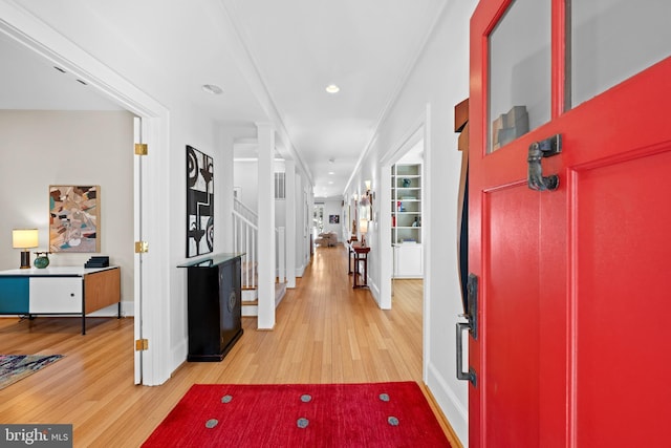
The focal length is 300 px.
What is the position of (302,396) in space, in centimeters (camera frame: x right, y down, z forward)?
(-24, 126, 218)

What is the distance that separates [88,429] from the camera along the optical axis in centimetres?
185

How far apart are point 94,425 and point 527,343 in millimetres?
2517

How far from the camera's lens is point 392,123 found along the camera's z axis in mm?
3486

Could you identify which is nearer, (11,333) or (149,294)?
(149,294)

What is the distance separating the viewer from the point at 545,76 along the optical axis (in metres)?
0.74

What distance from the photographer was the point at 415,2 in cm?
189

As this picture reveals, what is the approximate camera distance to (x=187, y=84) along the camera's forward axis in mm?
2578

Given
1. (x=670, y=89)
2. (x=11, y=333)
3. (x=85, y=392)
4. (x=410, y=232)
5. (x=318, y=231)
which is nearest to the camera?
(x=670, y=89)

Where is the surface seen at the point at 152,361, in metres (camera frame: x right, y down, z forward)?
(-1.46, 1.09, 2.36)

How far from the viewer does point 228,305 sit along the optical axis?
300cm

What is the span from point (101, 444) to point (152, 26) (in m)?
2.52

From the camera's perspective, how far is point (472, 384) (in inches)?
39.4

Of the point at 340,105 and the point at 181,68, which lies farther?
the point at 340,105

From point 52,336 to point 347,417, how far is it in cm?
355

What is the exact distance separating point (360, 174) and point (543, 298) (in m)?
6.84

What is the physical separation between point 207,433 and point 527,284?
1996 millimetres

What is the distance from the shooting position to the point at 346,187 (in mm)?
12477

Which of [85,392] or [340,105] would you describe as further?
[340,105]

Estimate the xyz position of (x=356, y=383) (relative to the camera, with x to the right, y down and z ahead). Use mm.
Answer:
(170, 1257, 2340)

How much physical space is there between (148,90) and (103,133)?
248cm

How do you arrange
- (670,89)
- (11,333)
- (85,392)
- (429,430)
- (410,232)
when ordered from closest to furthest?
(670,89) → (429,430) → (85,392) → (11,333) → (410,232)

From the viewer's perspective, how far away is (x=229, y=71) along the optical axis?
2.34 m
